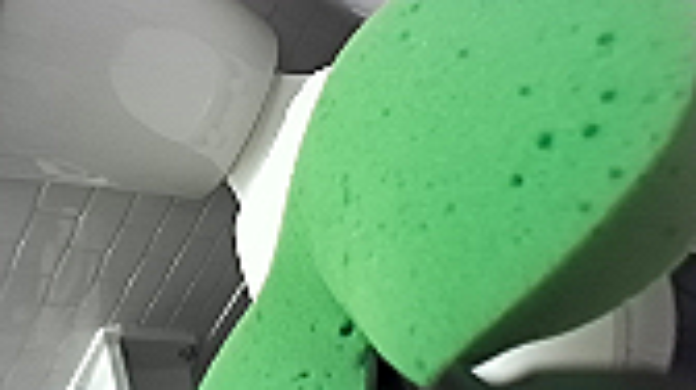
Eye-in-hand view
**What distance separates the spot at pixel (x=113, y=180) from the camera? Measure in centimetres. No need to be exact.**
55 centimetres

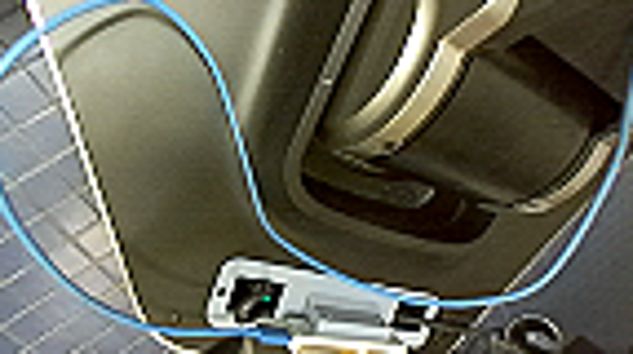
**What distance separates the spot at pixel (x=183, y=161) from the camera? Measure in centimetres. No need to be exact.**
25 centimetres

